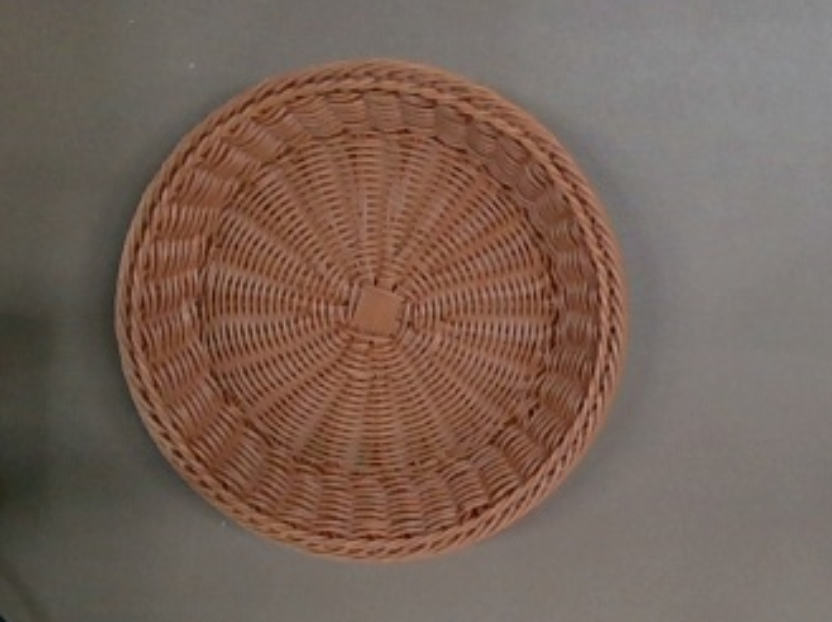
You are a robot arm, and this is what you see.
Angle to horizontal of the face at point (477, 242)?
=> 1°.
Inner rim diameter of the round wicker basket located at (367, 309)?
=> 27.4 cm.
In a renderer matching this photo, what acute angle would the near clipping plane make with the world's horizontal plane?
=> 10°.
